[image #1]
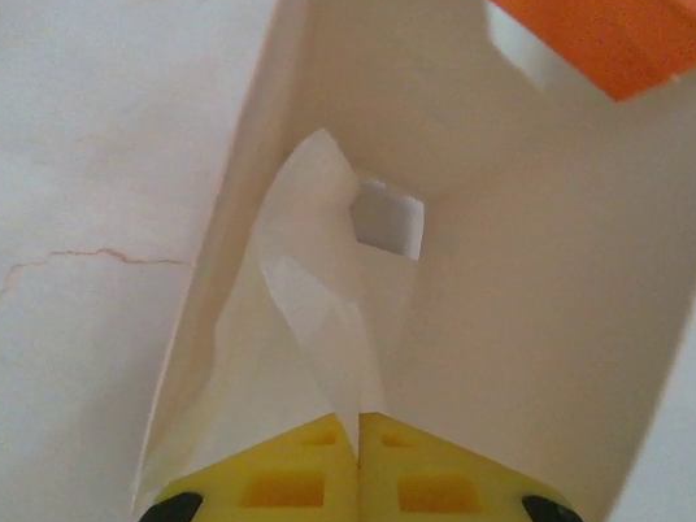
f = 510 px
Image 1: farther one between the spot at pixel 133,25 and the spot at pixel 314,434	spot at pixel 133,25
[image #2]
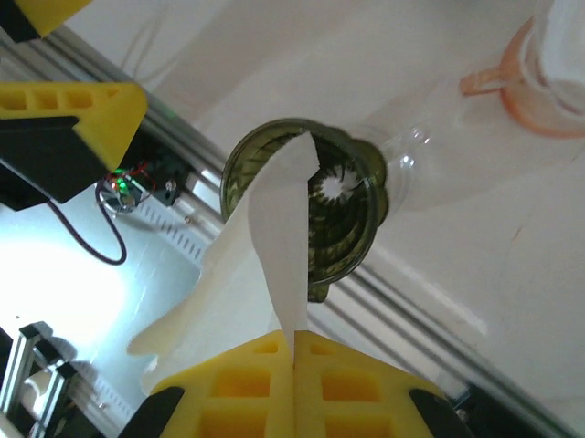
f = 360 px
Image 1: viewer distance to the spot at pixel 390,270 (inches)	5
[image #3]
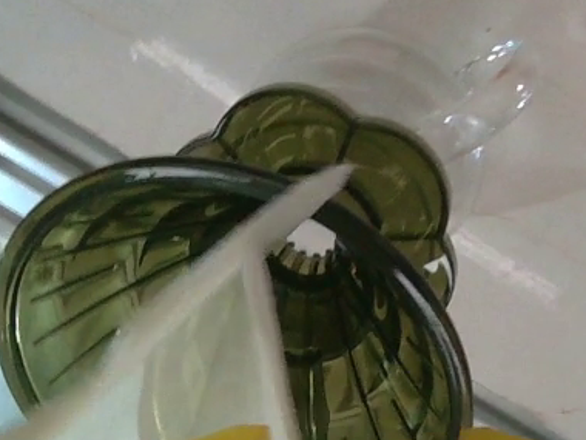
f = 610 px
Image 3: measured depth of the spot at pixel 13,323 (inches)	5
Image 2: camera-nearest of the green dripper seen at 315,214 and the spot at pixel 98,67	green dripper seen at 315,214
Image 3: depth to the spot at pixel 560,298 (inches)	11
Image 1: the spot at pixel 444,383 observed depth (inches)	4
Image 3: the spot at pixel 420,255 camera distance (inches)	7
